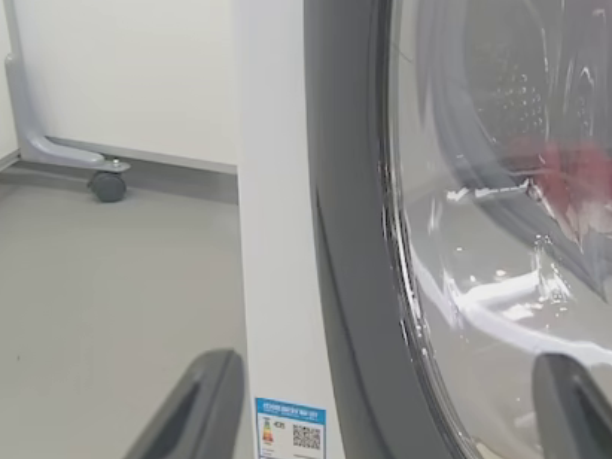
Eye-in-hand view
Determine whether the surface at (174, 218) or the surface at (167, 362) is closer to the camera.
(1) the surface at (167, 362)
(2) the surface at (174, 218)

1

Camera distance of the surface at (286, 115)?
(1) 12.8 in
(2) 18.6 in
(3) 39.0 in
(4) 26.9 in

2

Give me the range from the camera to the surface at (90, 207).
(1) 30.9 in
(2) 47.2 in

2

